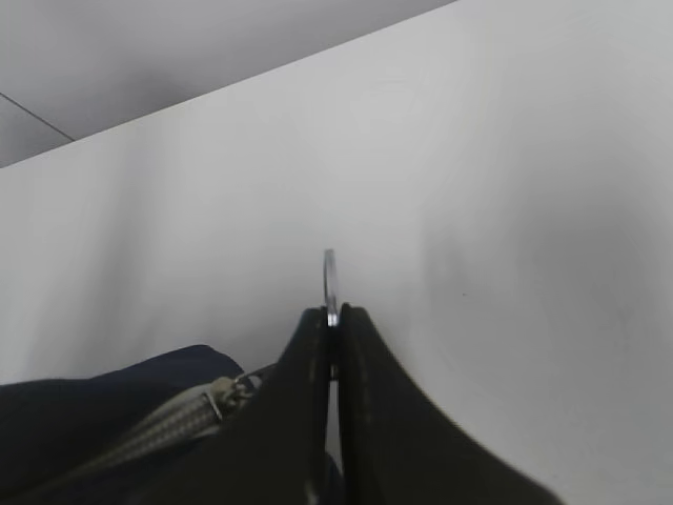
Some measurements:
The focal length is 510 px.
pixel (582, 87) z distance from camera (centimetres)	22.4
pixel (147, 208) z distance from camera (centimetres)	34.3
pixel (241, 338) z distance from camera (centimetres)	26.0
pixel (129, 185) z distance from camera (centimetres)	36.1
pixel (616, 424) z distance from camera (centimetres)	17.4
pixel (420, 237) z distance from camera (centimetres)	23.2
